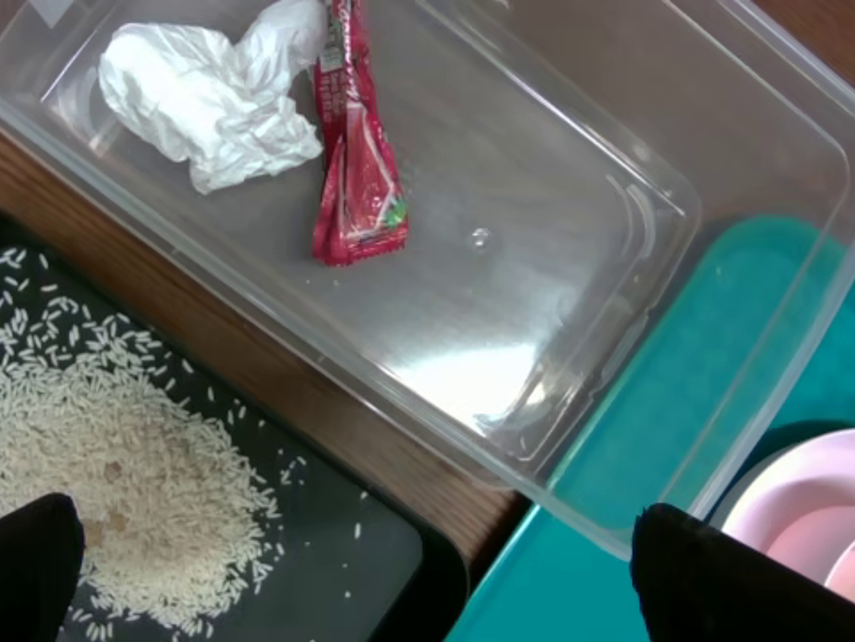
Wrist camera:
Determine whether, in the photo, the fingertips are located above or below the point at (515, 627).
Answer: above
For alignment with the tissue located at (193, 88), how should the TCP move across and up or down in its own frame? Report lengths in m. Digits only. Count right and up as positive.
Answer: (-0.063, 0.056)
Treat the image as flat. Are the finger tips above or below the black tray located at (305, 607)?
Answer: above
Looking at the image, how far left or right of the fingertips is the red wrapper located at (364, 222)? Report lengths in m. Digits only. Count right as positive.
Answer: 0.002
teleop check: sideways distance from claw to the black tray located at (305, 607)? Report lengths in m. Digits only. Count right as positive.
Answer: -0.025
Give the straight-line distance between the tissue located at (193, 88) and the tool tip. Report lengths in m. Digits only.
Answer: 0.186
